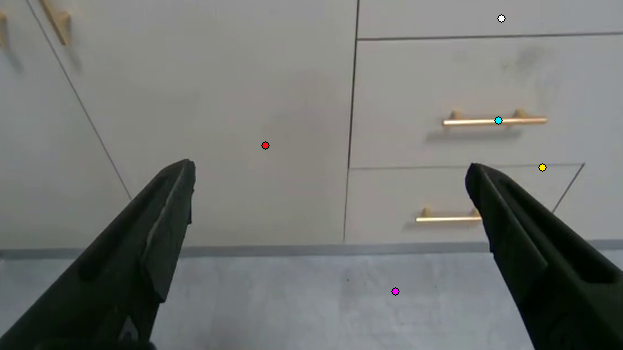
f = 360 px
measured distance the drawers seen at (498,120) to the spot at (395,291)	427 mm
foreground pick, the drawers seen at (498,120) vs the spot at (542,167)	the drawers seen at (498,120)
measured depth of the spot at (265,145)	608 mm
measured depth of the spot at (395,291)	800 mm
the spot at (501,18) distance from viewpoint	469 mm
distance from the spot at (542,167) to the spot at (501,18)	315 mm
